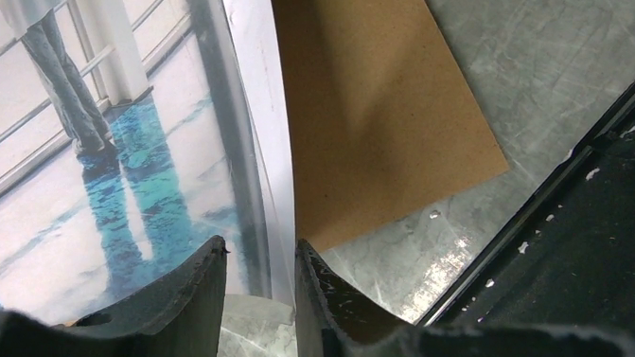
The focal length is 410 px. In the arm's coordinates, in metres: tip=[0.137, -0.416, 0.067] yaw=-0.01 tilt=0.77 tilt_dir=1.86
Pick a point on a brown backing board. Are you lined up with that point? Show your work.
Brown backing board: at (396, 147)
Spot straight below the gripper: (286, 223)
Offset right in the picture ≈ 0.047 m
Offset up in the picture ≈ 0.034 m
Picture right, in the arm's axes = (cos(yaw), sin(yaw)) = (cos(-0.01), sin(-0.01)) = (1.000, -0.010)
Picture up, in the arm's axes = (-sin(yaw), cos(yaw)) = (0.010, 1.000)
Move = offset right × picture right + offset up × picture up = 0.047 × (1.000, -0.010) + 0.034 × (0.010, 1.000) = (0.047, 0.034) m
Target = tip + move = (0.137, -0.416) + (0.047, 0.034) = (0.184, -0.382) m
Length of the move = √(0.047² + 0.034²) = 0.058 m
Lined up (within 0.02 m)? 0.058 ≥ 0.02, so no
